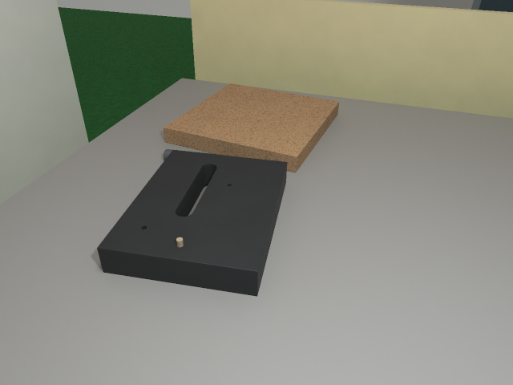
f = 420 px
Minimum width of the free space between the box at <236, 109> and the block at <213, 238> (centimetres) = 2.8
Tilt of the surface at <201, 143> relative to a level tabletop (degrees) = 90
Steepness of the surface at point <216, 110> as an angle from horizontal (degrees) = 0
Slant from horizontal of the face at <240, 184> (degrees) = 0
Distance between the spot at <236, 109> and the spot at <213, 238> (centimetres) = 32.0
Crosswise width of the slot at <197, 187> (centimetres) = 1.8
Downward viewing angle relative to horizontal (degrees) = 33
